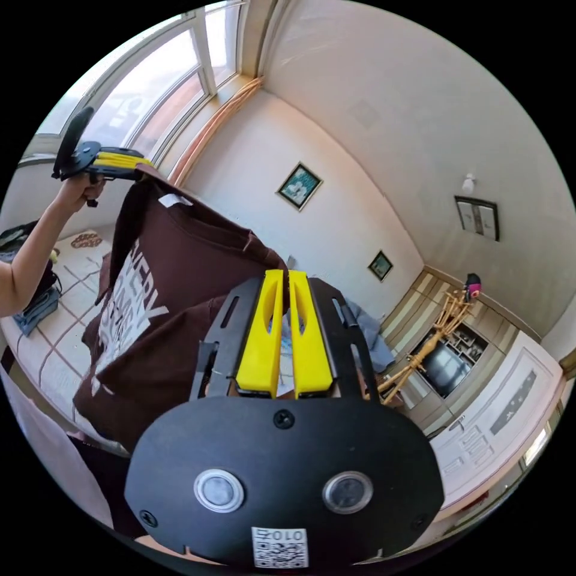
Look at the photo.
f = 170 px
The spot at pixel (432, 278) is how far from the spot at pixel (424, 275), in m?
approximately 0.27 metres
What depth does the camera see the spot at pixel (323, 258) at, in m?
approximately 2.95 metres
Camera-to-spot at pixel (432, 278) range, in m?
approximately 3.39 metres
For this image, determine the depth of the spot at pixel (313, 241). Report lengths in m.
approximately 2.78 metres
